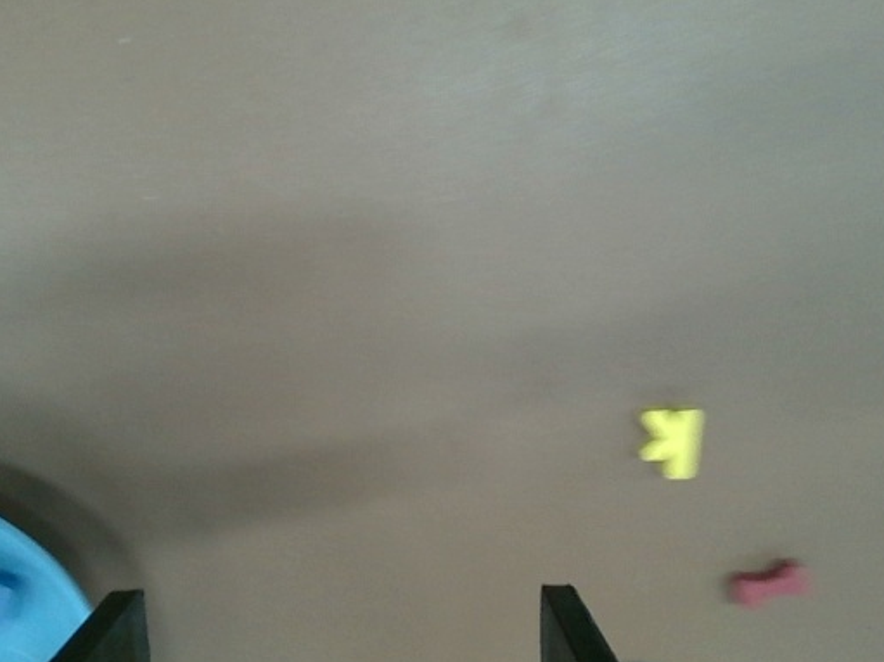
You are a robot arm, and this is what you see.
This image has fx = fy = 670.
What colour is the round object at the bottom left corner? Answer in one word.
Blue
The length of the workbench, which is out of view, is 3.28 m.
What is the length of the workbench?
3.28 m
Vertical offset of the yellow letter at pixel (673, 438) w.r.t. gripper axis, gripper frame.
8 mm up
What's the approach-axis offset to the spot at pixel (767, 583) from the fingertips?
146 mm
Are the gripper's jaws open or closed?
The gripper's jaws are open, with a wide gap between them.
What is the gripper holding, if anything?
Nothing
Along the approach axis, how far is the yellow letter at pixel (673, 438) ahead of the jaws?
131 mm
